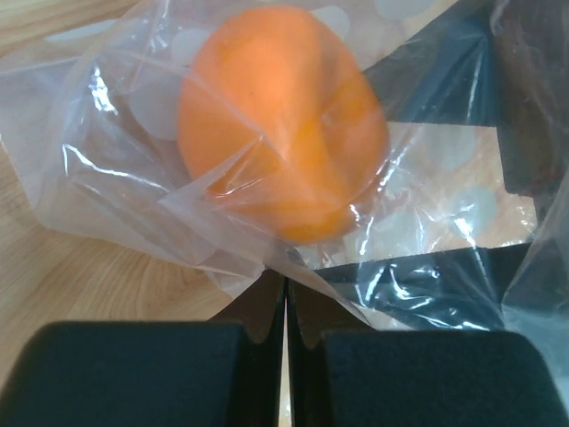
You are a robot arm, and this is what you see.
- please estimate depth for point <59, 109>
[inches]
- roughly 4.9 in
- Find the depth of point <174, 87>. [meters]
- roughly 0.142 m
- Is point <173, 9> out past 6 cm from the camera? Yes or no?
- yes
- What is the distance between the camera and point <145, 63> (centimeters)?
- roughly 13.7 cm
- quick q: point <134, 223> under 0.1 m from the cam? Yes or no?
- no
